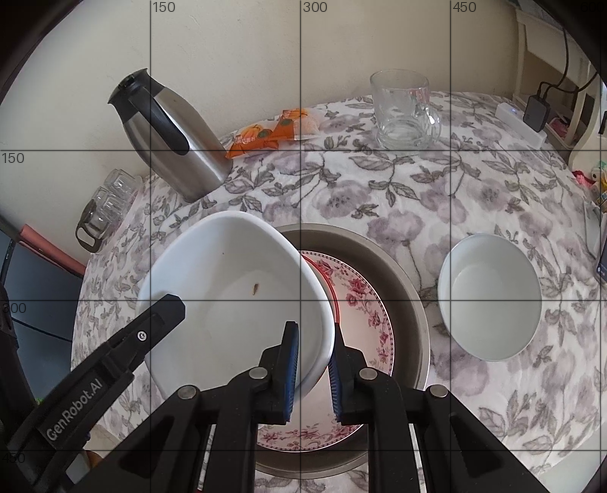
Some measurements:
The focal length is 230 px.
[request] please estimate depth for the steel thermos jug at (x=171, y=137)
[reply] 9.3 inches
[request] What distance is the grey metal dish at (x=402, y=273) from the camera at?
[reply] 7.0 inches
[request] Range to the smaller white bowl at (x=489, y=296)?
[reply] 7.0 inches
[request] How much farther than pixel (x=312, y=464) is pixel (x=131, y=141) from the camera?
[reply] 4.9 inches
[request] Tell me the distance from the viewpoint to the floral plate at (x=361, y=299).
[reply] 7.7 inches
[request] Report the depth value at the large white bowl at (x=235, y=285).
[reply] 6.4 inches
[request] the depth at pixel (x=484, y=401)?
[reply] 6.1 inches
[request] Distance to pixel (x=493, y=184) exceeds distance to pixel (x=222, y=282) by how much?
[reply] 2.9 inches
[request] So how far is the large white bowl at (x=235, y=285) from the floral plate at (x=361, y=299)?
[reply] 4.1 inches
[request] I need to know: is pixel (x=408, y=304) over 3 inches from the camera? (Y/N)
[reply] Y
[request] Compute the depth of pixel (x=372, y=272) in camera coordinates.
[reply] 7.5 inches
